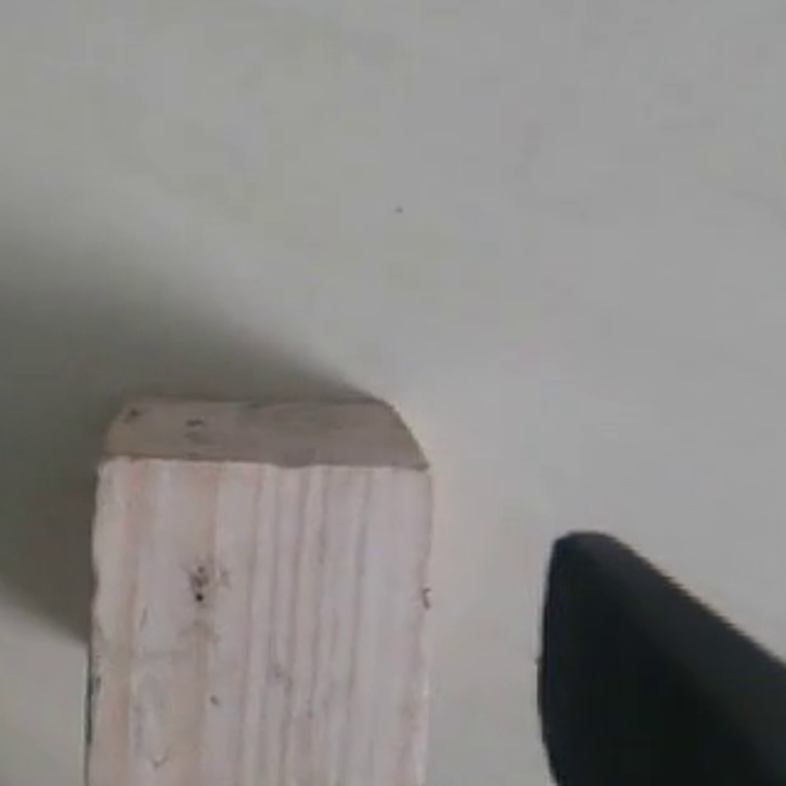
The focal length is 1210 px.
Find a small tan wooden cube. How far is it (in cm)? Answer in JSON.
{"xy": [259, 530], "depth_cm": 16.8}
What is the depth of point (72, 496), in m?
0.22
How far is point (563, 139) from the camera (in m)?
0.21
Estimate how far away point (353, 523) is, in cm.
16.7
